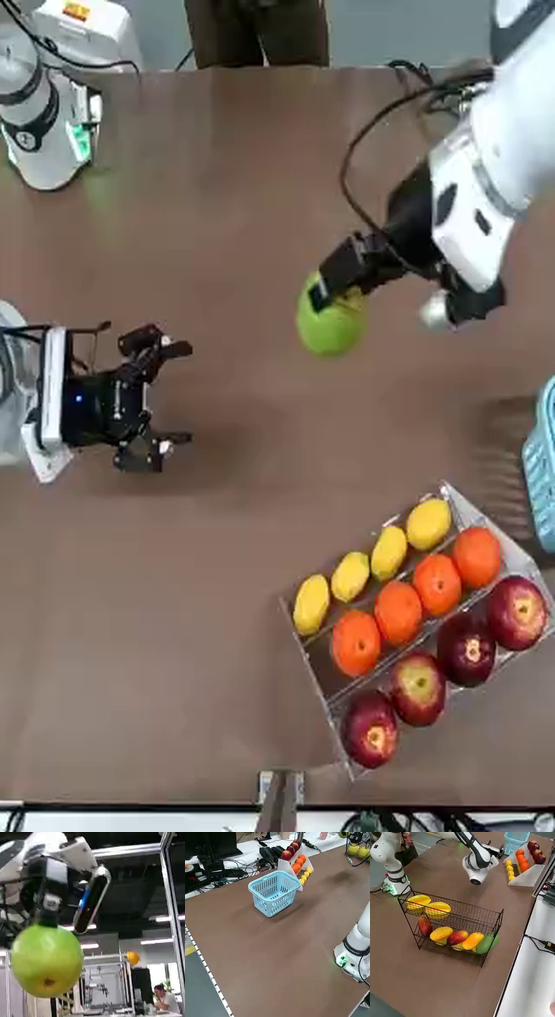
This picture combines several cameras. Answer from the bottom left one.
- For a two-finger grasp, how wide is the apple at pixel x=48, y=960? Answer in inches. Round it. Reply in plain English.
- Probably around 4 inches.
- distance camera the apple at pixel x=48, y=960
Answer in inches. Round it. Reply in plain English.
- Looks like 13 inches.
